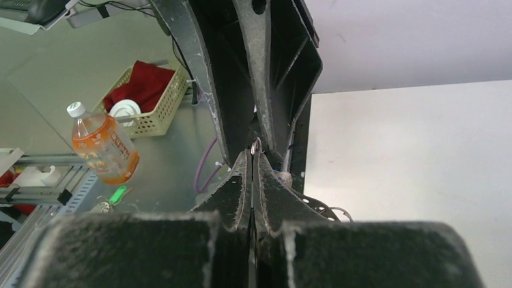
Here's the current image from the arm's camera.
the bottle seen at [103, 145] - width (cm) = 9.5
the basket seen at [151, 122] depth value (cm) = 74.5
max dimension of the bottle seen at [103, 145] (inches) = 7.8
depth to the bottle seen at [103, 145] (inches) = 23.6
